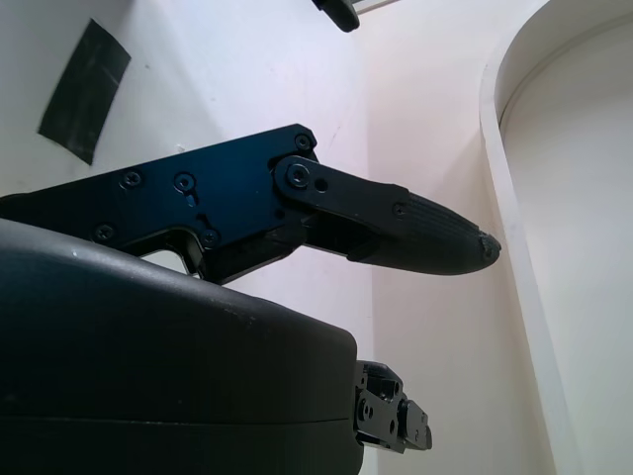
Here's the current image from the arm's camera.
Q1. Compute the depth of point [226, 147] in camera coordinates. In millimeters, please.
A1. 88 mm.

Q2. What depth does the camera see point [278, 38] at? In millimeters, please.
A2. That's 493 mm.

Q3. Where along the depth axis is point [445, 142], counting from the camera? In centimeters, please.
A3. It's about 88.7 cm away.

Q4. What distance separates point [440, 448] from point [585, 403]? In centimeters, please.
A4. Around 25.5 cm, point to point.

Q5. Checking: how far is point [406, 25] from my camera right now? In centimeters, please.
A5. Approximately 107.3 cm.

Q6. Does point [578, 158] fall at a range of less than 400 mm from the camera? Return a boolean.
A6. False

